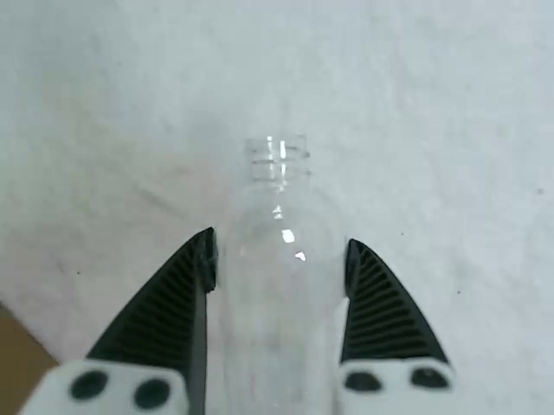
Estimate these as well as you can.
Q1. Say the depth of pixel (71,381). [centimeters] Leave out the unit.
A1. 7.4

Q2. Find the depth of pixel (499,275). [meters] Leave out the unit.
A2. 0.170

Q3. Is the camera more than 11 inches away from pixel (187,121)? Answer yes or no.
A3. No

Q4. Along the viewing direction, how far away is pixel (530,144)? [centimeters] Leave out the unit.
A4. 15.8

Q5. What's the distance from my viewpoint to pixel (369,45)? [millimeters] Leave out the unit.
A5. 161

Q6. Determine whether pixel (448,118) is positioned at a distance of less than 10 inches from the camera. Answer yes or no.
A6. Yes

